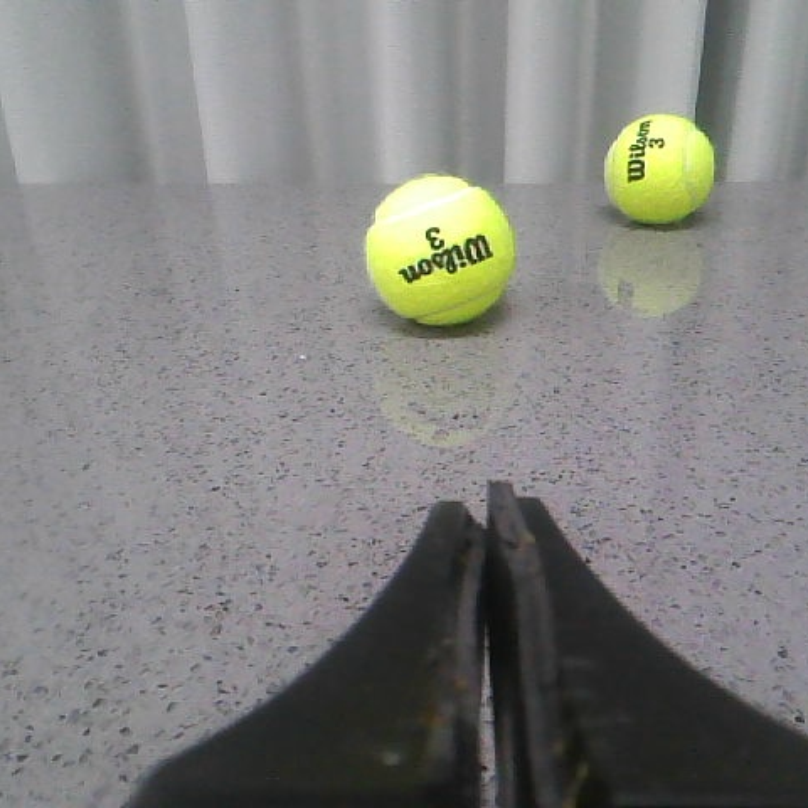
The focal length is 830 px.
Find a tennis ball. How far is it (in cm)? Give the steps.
Pixel: (438, 239)
Edge pixels: (440, 175), (440, 324)
Span in pixels = 324 − 175 = 149 px
Real span ≈ 6.5 cm
Distance = focal length × real span ÷ span in pixels = 830 × 6.5 ÷ 149 = 36.2 cm
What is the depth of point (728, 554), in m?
0.236
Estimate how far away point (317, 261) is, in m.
0.472
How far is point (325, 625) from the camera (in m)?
0.211
